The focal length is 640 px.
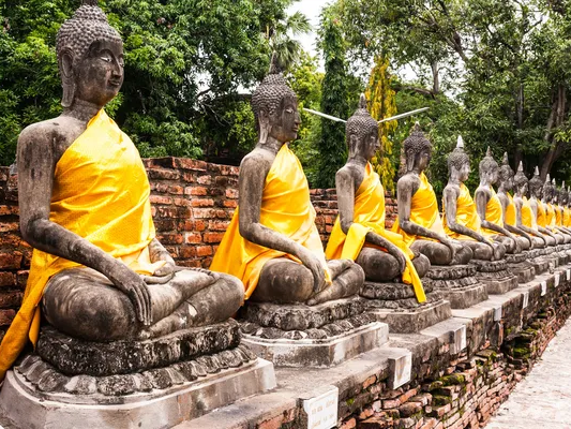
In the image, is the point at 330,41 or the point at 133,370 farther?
the point at 330,41

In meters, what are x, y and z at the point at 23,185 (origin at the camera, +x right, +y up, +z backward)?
(-1.09, 0.12, -2.67)

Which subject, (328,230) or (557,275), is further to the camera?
(557,275)

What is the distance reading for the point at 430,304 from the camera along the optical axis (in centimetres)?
518

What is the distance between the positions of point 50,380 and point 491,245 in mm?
6124

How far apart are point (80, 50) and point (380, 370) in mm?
2408

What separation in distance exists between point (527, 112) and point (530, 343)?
1098 cm

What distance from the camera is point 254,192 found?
376 cm

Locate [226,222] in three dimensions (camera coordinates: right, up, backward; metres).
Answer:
(-0.47, -0.06, -5.13)

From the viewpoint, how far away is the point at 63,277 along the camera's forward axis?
267 centimetres

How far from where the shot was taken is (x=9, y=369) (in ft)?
9.30

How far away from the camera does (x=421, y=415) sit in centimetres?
456

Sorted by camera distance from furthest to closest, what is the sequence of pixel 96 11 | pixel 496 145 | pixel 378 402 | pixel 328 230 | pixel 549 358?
pixel 496 145 > pixel 549 358 > pixel 328 230 > pixel 378 402 > pixel 96 11

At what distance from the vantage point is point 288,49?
19.1 meters

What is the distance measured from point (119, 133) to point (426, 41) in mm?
16647

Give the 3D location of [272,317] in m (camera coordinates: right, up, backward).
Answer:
(-0.07, -0.60, -3.68)

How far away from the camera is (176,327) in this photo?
276cm

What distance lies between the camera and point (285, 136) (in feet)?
12.9

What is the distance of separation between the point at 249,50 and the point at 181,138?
3.60m

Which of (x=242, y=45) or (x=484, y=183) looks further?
(x=242, y=45)

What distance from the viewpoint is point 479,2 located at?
16.3 metres

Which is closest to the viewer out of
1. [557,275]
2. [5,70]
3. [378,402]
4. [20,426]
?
[20,426]

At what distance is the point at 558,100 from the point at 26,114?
494 inches
